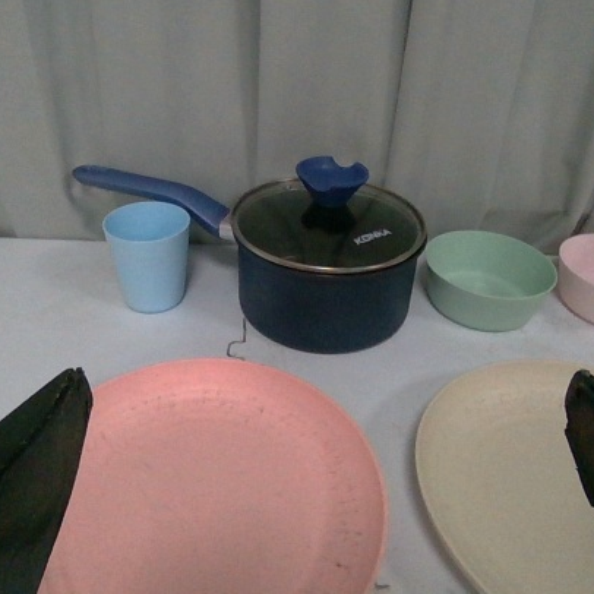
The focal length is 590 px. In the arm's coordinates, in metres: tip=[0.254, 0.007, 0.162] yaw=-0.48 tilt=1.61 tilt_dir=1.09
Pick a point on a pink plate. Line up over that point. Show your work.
Pink plate: pixel (212, 479)
Spot straight below the gripper: below the image
Offset right in the image ≈ -0.034 m
Offset up in the image ≈ 0.191 m
Image right, in the arm's axes = (cos(yaw), sin(yaw)) = (cos(-0.48), sin(-0.48)) = (0.887, -0.462)
Image up, in the arm's axes = (-sin(yaw), cos(yaw)) = (0.462, 0.887)
Move = offset right × image right + offset up × image up = -0.034 × (0.887, -0.462) + 0.191 × (0.462, 0.887) = (0.058, 0.185) m
Target = tip + move = (0.254, 0.007) + (0.058, 0.185) = (0.312, 0.192) m
Distance to move = √(0.058² + 0.185²) = 0.194 m
Already lined up (within 0.02 m)? 0.194 ≥ 0.02, so no
